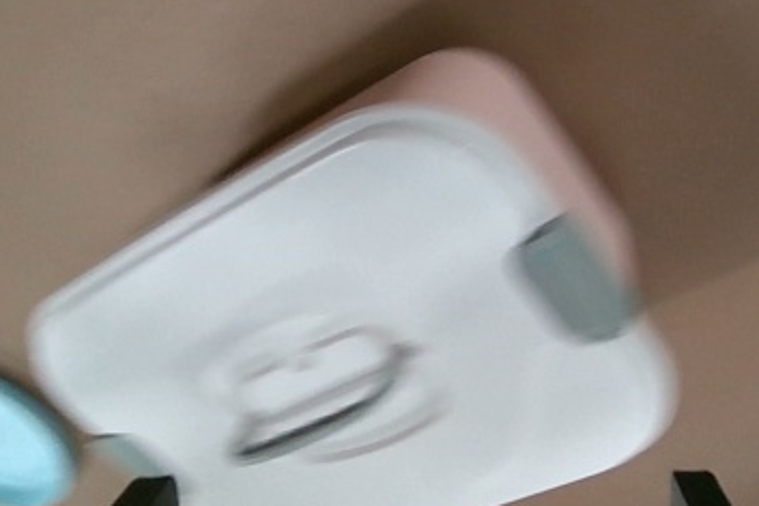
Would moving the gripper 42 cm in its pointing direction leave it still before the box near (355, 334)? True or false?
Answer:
False
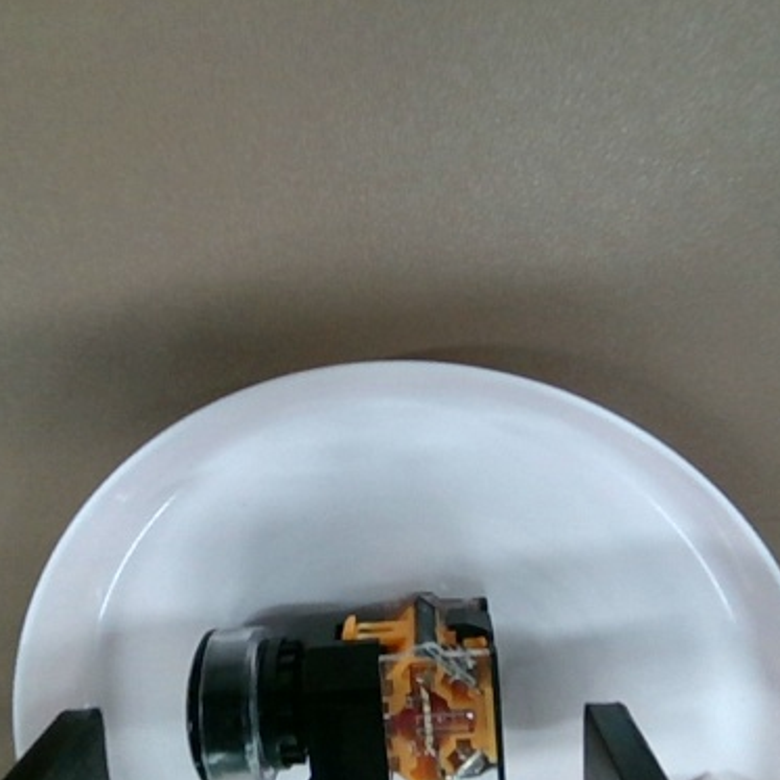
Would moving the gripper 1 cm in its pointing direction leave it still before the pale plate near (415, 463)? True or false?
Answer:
True
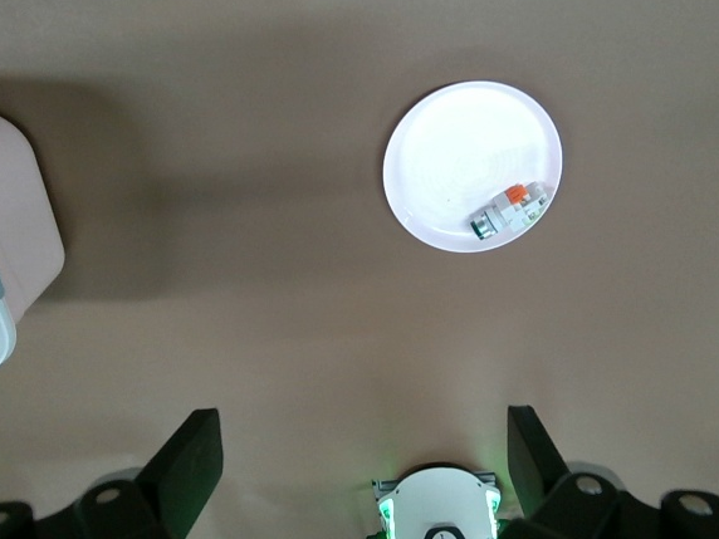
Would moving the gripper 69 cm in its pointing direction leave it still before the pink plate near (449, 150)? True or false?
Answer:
False
